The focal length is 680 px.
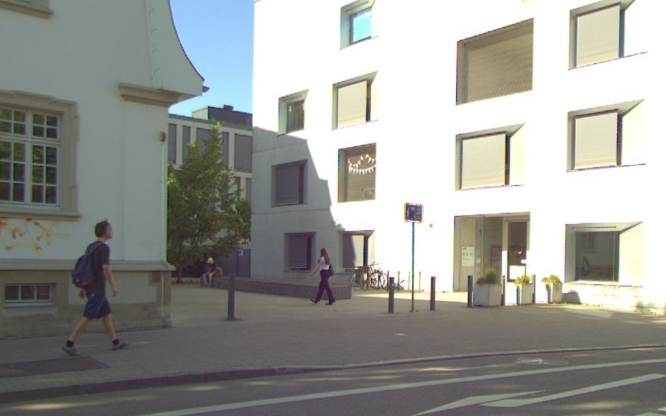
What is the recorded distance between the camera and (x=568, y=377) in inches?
345

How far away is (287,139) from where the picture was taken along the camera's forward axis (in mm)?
35404

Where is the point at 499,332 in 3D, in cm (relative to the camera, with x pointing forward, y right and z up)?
(1378, 347, -249)

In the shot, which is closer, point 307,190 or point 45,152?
point 45,152

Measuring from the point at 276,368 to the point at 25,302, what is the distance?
4833mm

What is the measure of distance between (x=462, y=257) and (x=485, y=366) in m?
16.6

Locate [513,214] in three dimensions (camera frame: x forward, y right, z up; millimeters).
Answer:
(26029, 7008, -253)

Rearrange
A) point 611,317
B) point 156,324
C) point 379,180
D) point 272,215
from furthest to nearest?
point 272,215
point 379,180
point 611,317
point 156,324

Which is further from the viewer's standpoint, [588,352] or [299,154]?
[299,154]

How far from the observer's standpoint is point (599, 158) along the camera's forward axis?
21.7m

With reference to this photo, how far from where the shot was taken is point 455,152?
86.0 ft

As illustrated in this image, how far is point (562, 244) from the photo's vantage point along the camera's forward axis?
73.0ft

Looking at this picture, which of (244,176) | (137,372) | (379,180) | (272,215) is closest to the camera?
(137,372)

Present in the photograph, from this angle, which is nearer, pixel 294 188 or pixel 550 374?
pixel 550 374

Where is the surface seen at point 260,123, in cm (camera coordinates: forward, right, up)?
(3743, -388, 438)

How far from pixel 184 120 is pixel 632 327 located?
50.5 metres

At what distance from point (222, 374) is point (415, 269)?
19.2 metres

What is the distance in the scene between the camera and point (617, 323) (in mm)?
16283

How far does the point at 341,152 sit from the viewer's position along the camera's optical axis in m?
32.1

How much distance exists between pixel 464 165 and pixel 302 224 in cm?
1038

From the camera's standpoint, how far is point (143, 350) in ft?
32.8

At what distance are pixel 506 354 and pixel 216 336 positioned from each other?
198 inches

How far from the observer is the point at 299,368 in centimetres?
953
